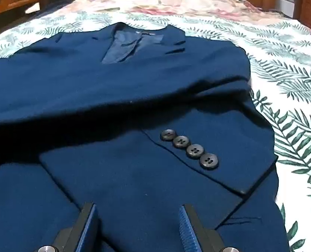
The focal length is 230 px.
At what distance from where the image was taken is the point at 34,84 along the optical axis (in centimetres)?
26.8

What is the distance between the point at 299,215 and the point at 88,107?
0.18 meters

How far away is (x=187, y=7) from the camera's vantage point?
1.16 m

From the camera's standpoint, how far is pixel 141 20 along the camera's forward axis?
0.69m

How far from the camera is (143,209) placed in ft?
0.40

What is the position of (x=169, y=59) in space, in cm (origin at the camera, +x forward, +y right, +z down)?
(33.5, 2.3, -10.0)

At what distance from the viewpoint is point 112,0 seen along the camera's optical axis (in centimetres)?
130.5

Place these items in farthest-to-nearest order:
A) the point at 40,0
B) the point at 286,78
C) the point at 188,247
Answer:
the point at 40,0
the point at 286,78
the point at 188,247

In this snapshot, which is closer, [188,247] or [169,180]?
[188,247]

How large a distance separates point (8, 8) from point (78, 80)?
1627 mm

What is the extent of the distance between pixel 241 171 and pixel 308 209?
6.7cm

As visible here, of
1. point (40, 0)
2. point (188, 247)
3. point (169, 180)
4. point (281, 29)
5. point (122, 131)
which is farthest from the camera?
point (40, 0)

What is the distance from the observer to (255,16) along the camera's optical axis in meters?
1.02

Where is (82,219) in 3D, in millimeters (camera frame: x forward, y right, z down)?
(93, -32, 42)

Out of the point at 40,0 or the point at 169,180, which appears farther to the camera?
the point at 40,0

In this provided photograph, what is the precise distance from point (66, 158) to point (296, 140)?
0.23 meters

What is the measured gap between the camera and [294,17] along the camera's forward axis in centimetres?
123.3

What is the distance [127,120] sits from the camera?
0.20m

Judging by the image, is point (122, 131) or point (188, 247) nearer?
point (188, 247)

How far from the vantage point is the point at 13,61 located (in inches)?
13.61

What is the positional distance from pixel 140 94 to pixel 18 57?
30.4cm

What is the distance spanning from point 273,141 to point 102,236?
173 mm

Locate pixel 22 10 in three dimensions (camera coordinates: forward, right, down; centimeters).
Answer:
(145.3, -103.5, -97.3)
